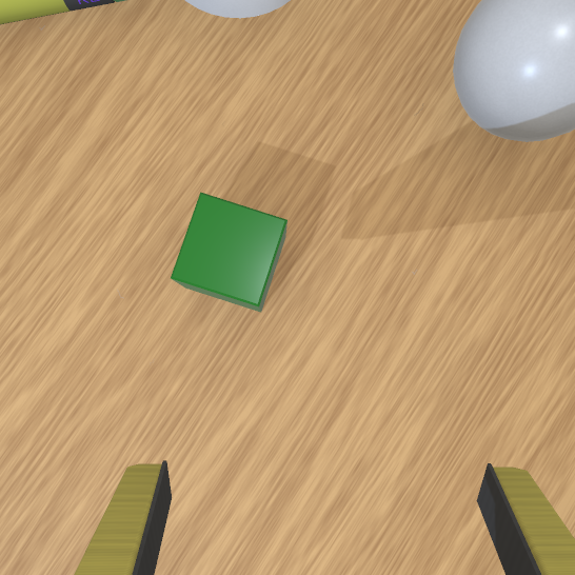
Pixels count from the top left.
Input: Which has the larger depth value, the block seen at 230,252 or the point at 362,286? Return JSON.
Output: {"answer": "point at 362,286"}
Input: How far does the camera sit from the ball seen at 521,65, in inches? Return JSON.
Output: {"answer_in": 6.3}
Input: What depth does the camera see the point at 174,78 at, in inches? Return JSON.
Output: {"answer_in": 8.1}
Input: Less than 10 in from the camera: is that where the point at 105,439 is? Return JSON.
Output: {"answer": true}
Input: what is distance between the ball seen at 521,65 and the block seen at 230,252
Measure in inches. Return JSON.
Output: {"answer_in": 4.3}
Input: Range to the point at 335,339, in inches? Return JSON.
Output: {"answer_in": 7.7}
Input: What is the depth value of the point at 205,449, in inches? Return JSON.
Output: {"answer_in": 7.5}
